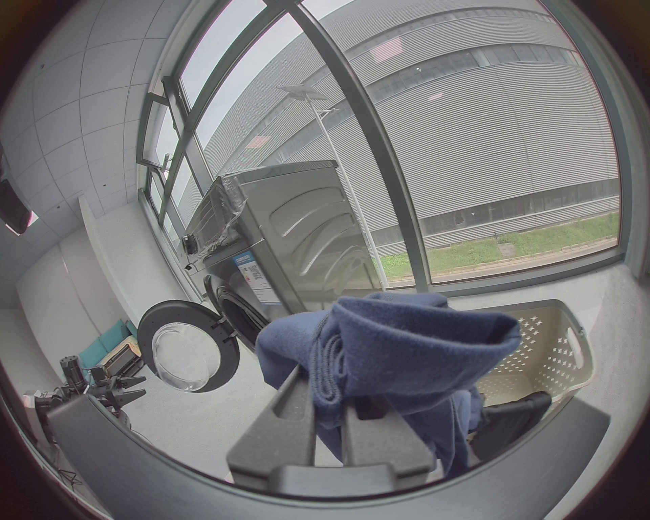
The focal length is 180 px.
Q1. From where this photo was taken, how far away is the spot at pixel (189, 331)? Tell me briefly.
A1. About 53.7 cm.

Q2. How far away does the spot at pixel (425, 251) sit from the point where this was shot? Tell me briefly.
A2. Looks like 85.9 cm.

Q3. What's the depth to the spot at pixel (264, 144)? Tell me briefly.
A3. Close to 101.0 cm.

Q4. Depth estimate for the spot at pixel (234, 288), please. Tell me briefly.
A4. 38.6 cm from the camera.

